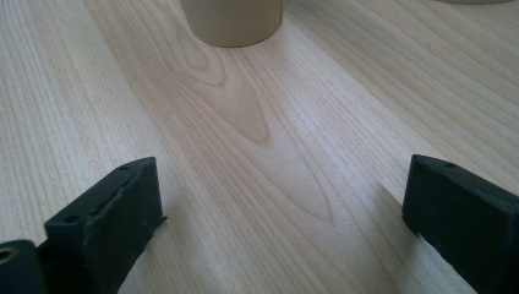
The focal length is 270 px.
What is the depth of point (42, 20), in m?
0.146
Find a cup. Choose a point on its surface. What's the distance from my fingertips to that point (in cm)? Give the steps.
Where the fingertips would meet: pixel (280, 162), depth ≈ 11.2 cm
Cup: pixel (229, 22), depth ≈ 12.3 cm
Forward = object depth - fingertip depth = 12.3 - 11.2 = 1.1 cm
Right of the fingertips ≈ -2.3 cm
Down from the fingertips ≈ -6.4 cm
Distance = sqrt(forward^2 + right^2 + down^2) = sqrt(1.1^2 + (-2.3)^2 + (-6.4)^2) = 6.9 cm
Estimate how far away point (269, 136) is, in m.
0.112
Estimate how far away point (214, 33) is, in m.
0.130
